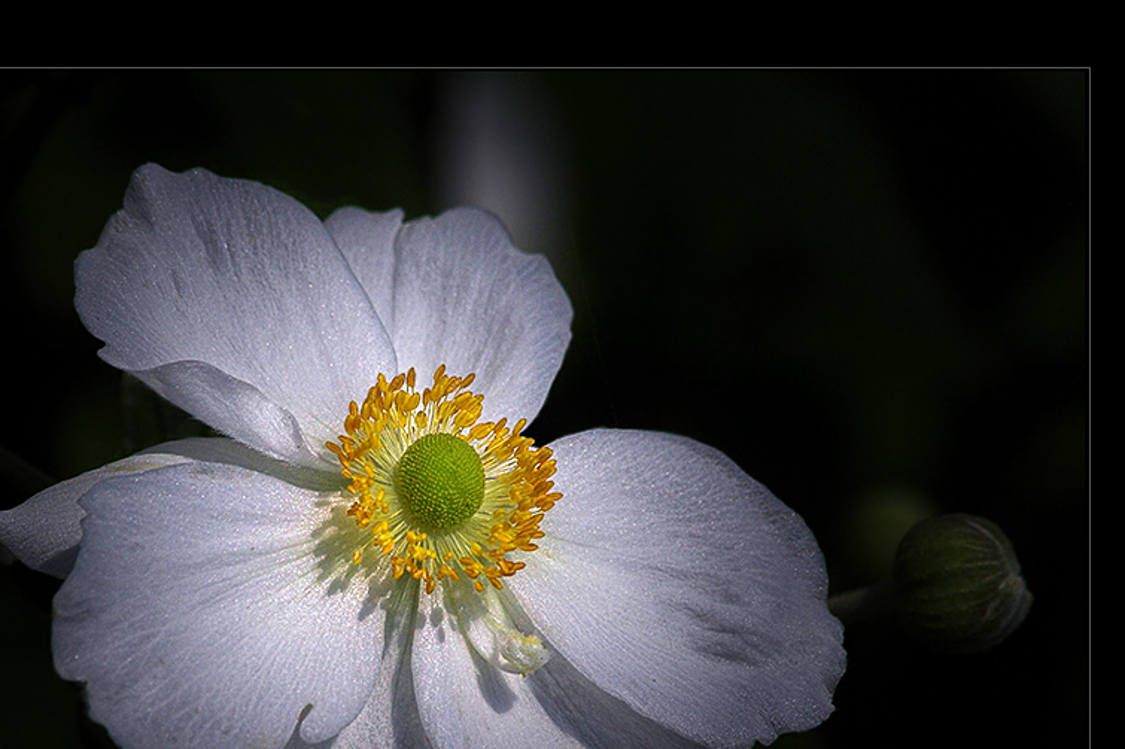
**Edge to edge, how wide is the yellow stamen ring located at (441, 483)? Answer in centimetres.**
2.0cm.

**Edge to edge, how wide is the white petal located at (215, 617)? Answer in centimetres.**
2.5cm.

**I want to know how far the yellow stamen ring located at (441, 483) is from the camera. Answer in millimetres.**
159mm.

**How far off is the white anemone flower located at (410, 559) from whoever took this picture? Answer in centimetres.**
15.8cm.

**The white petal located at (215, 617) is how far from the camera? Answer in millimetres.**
149mm.

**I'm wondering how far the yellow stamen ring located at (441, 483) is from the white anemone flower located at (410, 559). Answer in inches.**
0.3in.

